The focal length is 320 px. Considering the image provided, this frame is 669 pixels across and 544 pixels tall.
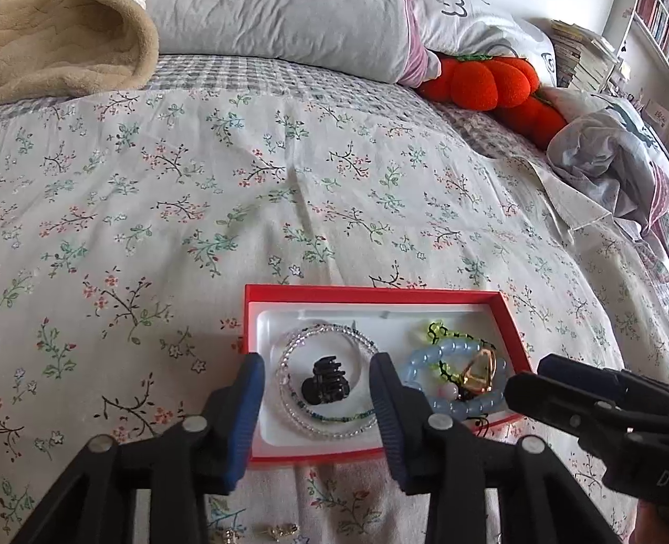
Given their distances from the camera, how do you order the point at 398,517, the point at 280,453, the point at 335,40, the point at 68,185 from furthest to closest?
the point at 335,40
the point at 68,185
the point at 398,517
the point at 280,453

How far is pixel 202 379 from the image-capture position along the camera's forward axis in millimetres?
179

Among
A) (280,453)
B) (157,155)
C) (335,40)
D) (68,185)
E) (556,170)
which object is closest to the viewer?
(280,453)

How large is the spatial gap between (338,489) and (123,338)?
0.164 metres

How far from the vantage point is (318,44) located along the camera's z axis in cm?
52.2

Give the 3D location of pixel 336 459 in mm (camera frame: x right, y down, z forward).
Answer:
(2, 80, 123)

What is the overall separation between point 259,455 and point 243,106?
0.376 metres

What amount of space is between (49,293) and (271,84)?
40.1 cm

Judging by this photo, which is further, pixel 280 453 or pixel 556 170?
pixel 556 170

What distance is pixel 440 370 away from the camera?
0.181 metres

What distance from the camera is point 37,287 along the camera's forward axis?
168 millimetres

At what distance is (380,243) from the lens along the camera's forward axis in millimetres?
290

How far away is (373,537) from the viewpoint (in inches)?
5.46

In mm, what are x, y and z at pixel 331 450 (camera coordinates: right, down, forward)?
(0, 84, 136)

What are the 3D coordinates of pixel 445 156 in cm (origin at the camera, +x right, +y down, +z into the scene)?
(16.2, -16.8, 43.3)

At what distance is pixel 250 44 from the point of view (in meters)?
0.504

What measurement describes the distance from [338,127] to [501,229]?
0.852 ft

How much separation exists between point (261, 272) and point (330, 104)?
0.979 ft

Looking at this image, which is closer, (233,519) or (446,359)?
(233,519)

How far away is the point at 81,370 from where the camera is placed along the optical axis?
14.9 centimetres

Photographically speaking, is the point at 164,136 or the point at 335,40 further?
the point at 335,40

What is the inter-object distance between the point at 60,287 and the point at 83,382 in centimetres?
8.4

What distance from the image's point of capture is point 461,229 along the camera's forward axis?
35.5 centimetres
